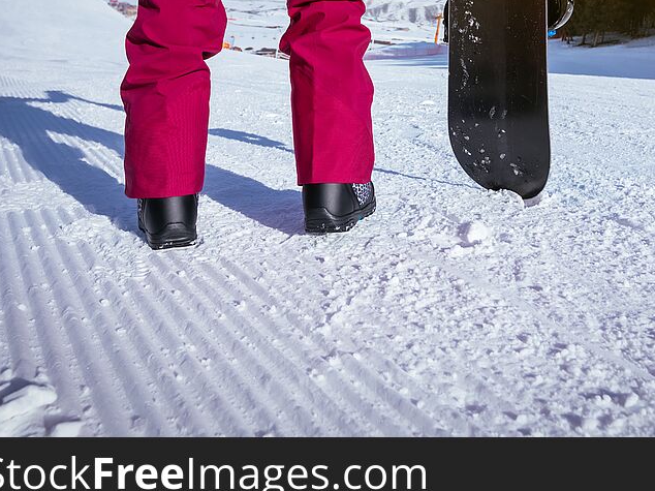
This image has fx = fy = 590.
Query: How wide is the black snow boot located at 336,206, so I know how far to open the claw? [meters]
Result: 0.111 m.
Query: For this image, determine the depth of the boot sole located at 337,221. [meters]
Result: 1.388 m.
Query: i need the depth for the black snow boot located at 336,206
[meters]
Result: 1.386 m.
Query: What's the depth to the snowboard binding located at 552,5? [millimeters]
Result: 1649 mm.
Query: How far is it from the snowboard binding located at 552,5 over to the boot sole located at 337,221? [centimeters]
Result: 84.6 cm.
